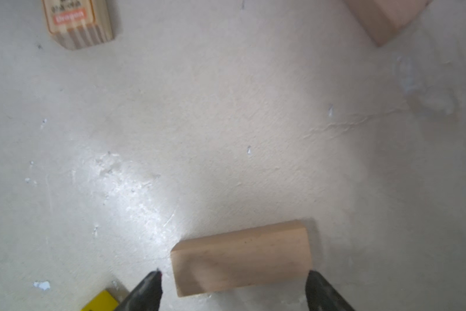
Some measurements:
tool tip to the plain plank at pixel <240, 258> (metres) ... 0.017
